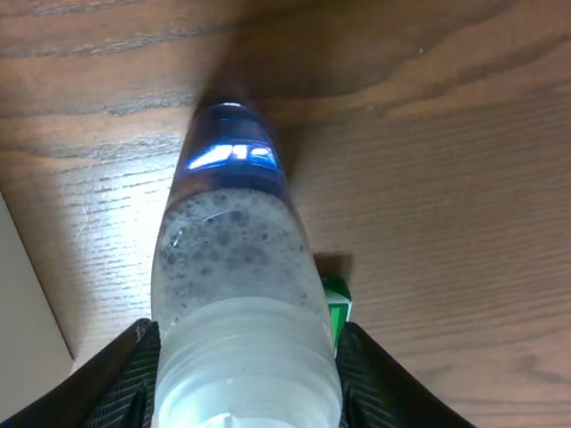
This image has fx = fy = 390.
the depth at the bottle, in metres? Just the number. 0.069
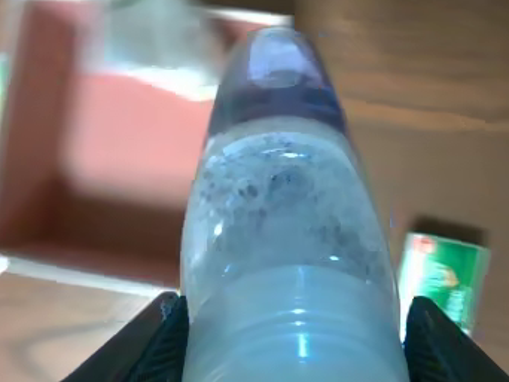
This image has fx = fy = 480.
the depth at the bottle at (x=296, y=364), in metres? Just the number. 0.069
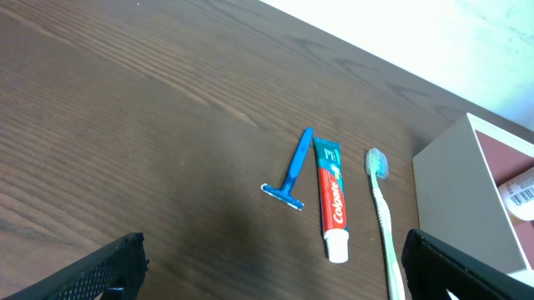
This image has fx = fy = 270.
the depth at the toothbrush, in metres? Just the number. 0.324
